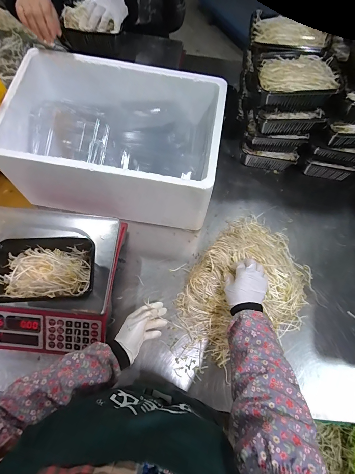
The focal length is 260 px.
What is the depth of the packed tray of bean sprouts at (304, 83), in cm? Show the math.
Endpoints: (258, 83), (340, 83)
True size ≈ 18.6 cm
Apparent size = 340 − 258 = 82 px
Depth = focal length × true size / apparent size = 260 × 18.6 / 82 = 59.0 cm
